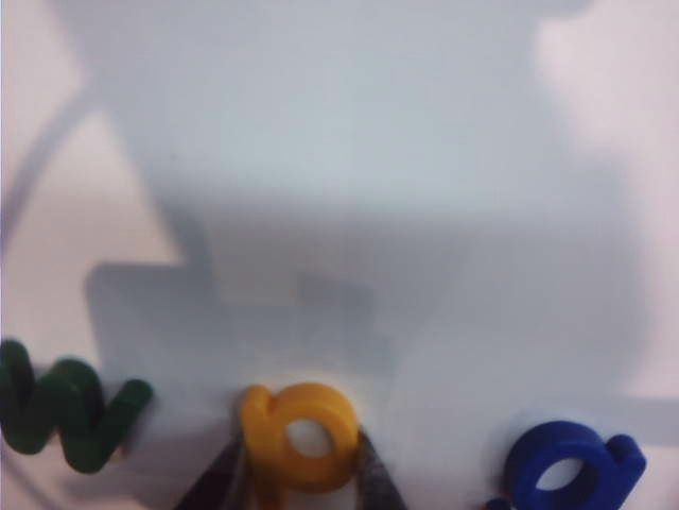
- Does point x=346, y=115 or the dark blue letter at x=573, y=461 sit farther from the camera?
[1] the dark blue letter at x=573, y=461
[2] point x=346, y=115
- 1
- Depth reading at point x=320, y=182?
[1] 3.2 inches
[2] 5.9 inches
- 1
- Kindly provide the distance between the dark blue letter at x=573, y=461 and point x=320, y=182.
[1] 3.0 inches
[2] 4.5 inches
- 1
